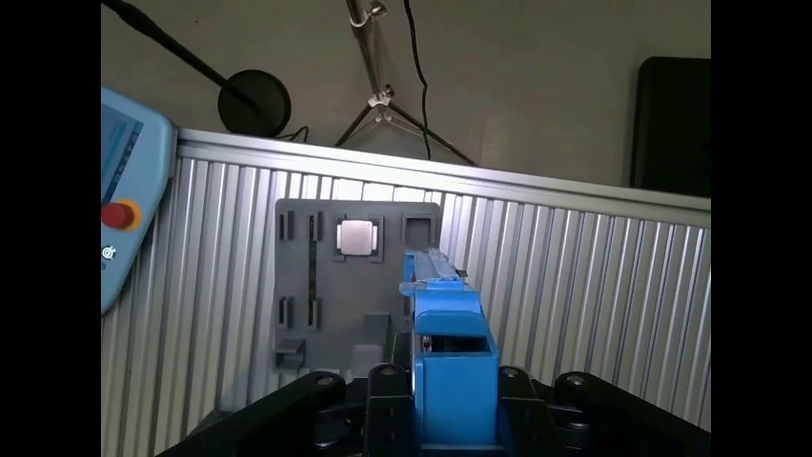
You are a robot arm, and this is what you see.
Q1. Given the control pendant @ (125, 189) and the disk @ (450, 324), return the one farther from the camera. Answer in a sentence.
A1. The control pendant is the more distant one.

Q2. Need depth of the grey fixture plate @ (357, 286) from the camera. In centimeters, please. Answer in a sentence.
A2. Its depth is about 48.0cm.

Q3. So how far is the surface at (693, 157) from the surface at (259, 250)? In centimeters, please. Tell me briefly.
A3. Estimated: 135.4cm.

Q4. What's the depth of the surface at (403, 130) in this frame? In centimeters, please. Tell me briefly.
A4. 129.2cm, roughly.

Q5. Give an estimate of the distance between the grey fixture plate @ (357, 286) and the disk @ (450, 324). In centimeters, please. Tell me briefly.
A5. Straight line: 37.0cm.

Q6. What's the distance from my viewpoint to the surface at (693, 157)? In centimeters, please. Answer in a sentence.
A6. The surface at (693, 157) sits about 120.3cm away.

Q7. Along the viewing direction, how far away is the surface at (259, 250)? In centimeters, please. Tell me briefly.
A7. 48.2cm, roughly.

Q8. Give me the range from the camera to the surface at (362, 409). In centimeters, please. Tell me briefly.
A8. Looks like 10.7cm.

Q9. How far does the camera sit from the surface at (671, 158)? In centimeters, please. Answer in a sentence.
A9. It's roughly 120.6cm from the lens.

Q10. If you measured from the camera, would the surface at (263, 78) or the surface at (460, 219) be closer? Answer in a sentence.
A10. The surface at (460, 219) is in front.

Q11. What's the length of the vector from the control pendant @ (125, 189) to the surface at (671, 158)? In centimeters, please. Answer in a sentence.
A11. That's roughly 142.7cm.

